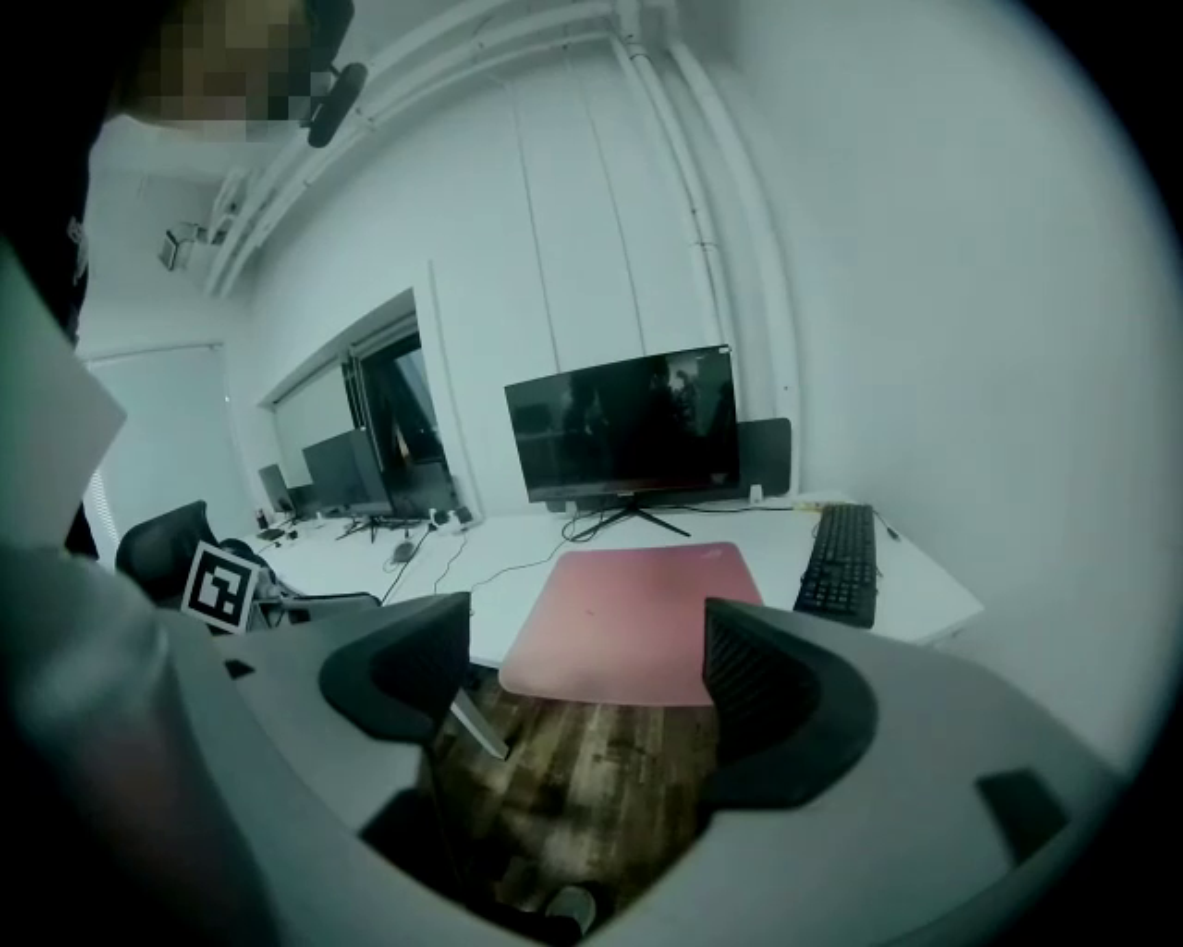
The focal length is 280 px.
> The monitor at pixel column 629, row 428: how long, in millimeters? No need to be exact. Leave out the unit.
615
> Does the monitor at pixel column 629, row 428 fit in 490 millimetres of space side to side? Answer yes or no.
yes
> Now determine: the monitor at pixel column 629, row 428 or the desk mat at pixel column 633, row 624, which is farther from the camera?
monitor
